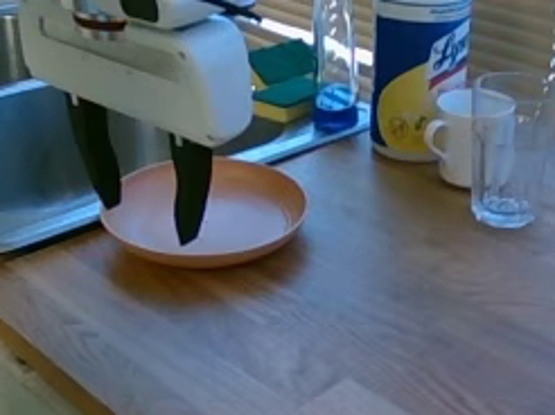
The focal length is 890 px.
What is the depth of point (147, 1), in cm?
52.7
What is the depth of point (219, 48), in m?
0.55
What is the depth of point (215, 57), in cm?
54.4
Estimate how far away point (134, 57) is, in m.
0.59
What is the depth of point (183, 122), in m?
0.58
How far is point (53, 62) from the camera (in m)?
0.64
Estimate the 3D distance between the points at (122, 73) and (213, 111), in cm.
8.6
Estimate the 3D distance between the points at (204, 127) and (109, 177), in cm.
15.1
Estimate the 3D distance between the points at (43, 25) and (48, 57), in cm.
2.2
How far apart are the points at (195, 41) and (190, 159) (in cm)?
9.6
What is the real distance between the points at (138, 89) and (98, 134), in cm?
8.6
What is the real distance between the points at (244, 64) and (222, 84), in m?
0.02
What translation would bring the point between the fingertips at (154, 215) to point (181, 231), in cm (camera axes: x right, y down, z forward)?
2.7, 1.4, -3.2
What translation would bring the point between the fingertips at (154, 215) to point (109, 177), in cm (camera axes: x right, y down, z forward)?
-3.6, -3.0, 0.3
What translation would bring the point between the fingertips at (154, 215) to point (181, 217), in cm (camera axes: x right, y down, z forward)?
2.9, 0.5, -4.0
